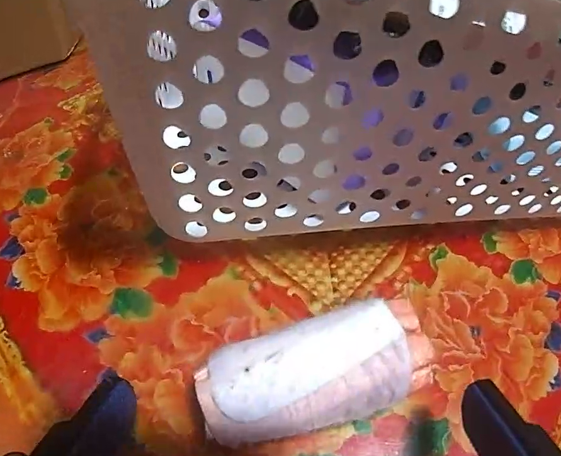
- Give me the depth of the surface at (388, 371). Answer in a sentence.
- It's 10.0 cm away.
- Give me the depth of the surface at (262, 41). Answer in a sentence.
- It's 8.7 cm away.
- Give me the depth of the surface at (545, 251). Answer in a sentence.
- It's 17.2 cm away.
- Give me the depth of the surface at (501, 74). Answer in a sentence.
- It's 9.5 cm away.
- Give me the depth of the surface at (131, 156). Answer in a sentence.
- It's 12.3 cm away.
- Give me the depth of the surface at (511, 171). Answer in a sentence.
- It's 13.6 cm away.
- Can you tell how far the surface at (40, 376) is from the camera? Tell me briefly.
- Somewhere near 12.4 cm.
